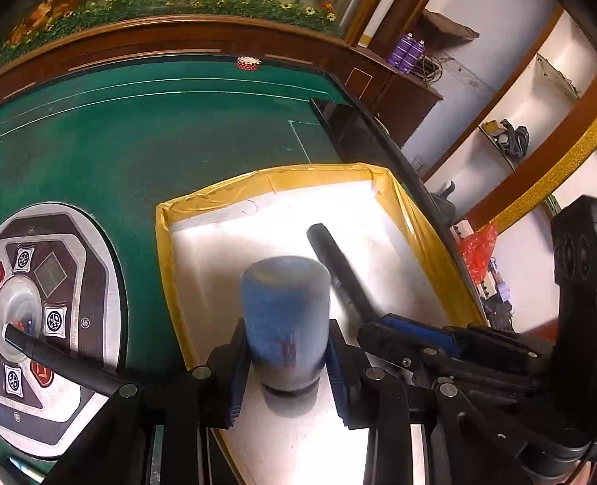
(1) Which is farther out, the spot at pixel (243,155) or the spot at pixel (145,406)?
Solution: The spot at pixel (243,155)
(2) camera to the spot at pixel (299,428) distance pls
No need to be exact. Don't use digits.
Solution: One hundred sixteen millimetres
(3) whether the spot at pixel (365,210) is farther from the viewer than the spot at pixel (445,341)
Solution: Yes
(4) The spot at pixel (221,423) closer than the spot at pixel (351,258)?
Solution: Yes
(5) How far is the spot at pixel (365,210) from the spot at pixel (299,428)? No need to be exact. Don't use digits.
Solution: One hundred seventy-eight millimetres
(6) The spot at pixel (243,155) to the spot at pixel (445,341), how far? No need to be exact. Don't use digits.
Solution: Two hundred eighteen millimetres
